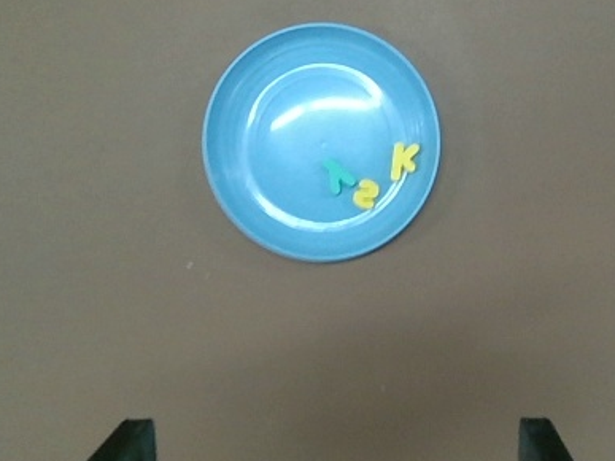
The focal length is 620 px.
In reality, the blue plate at <318, 113> is 198 mm wide.
The blue plate at <318, 113> is at a depth of 534 mm.
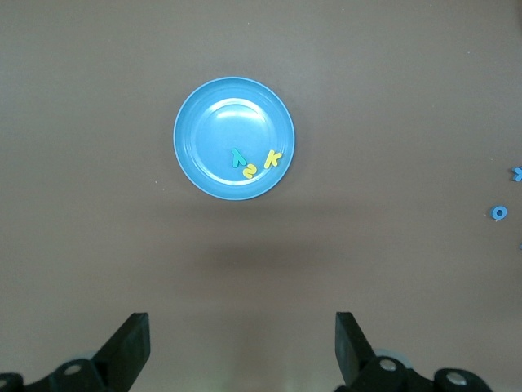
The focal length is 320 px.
The blue plate at <234, 139> is at a depth of 533 mm.
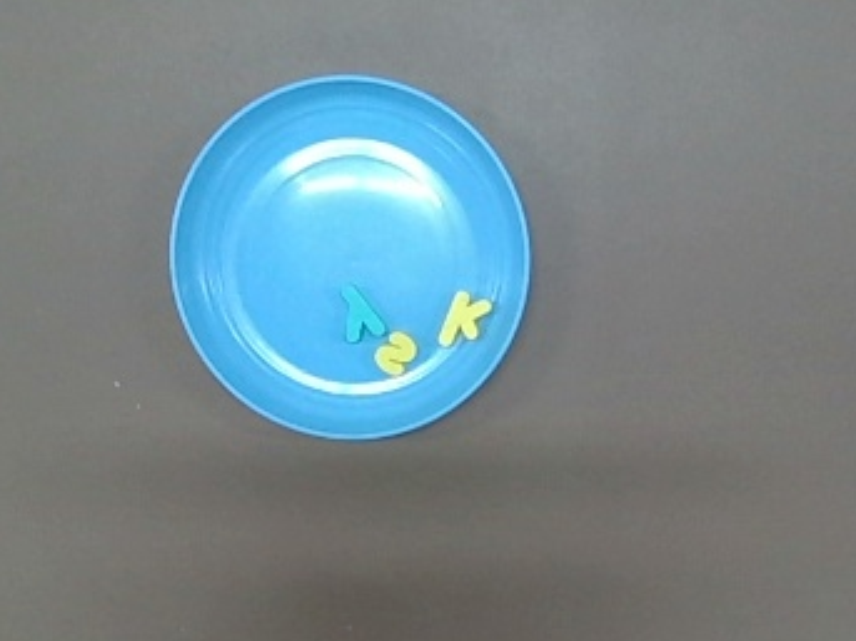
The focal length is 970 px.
The blue plate at <350, 250> is at a depth of 549 mm.
